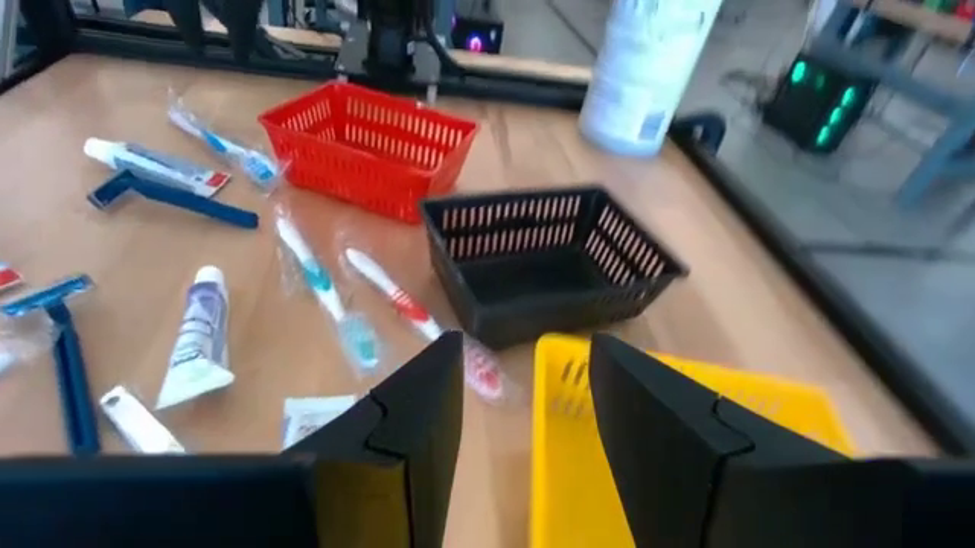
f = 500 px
Which one, the black basket at 550,265 or the yellow basket at 576,509, is farther from the gripper's fingertips? Format: JSON

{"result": "black basket"}

If the robot picked up the black basket at 550,265 and carried it to the white tube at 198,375, would that object end up farther from the camera or closer to it than where it started? Format: JSON

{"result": "closer"}

In the photo, is the black basket at 550,265 further right or further left than the white tube? Format: JSON

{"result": "right"}

